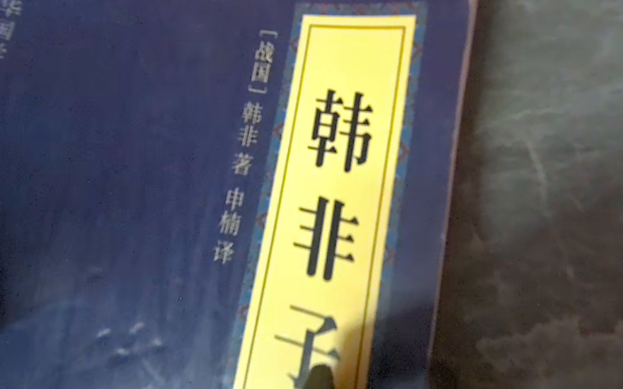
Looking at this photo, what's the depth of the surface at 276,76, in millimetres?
109 millimetres
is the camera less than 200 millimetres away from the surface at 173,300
yes
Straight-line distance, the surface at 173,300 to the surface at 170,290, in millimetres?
2 millimetres
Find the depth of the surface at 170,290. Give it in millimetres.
118 millimetres
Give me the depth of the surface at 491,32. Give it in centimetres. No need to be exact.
10 centimetres
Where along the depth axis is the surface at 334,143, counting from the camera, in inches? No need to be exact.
4 inches
